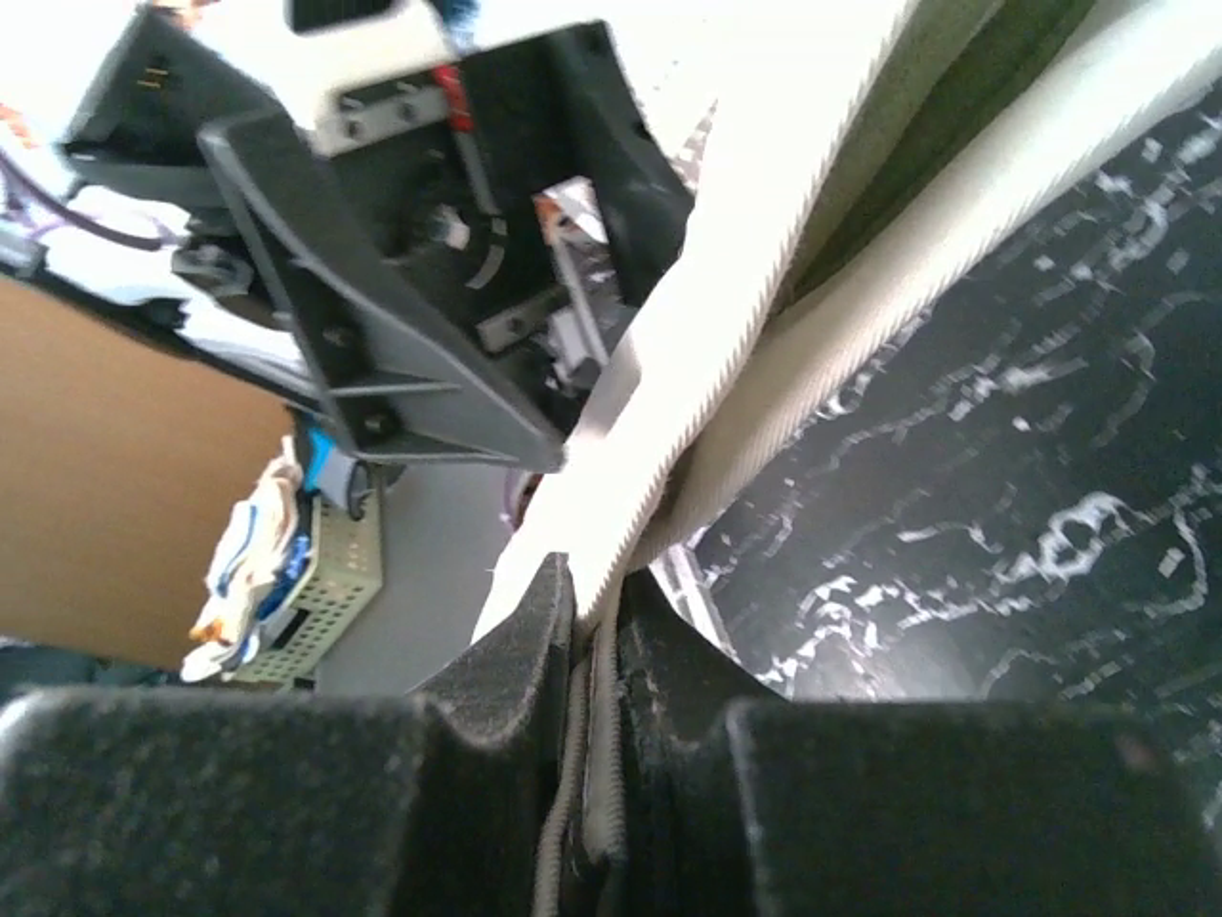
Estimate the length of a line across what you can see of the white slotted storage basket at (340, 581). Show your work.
Physical size ≈ 22.8 cm
Edge pixels: (283, 682), (370, 495)
Size in the image = sqrt((370 - 283)^2 + (682 - 495)^2) = 206 px
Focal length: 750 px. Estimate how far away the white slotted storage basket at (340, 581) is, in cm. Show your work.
Distance from the camera = focal length * physical size / size in the image = 750 * 22.8 / 206 = 83.0 cm
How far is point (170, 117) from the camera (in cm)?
24.6
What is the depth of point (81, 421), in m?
1.068
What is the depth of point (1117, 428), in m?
0.325
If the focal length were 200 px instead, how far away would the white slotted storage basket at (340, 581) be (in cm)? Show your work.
Distance from the camera = focal length * physical size / size in the image = 200 * 22.8 / 206 = 22.1 cm
